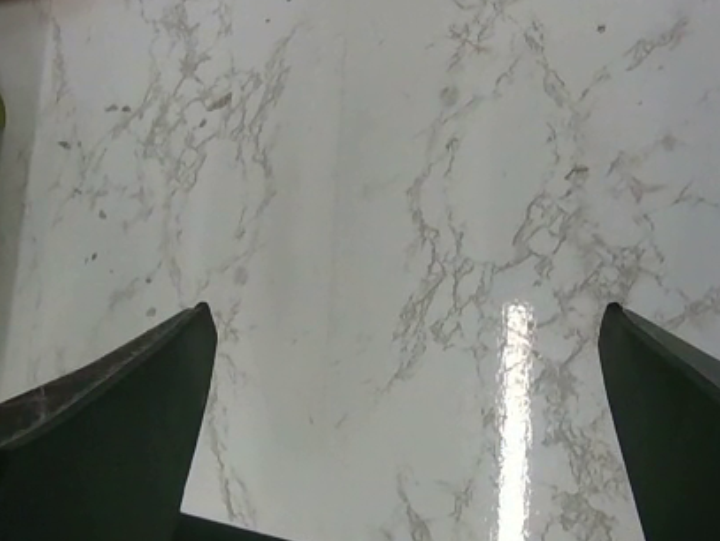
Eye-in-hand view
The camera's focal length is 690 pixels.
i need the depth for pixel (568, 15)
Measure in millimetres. 378 mm
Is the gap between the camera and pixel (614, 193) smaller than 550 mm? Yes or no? yes
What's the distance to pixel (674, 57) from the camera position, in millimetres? 344 mm
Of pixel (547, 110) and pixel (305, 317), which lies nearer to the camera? pixel (547, 110)
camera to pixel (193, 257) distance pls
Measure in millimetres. 525 mm
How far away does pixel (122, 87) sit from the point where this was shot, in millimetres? 591 mm
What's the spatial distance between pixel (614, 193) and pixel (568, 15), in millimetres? 108 mm
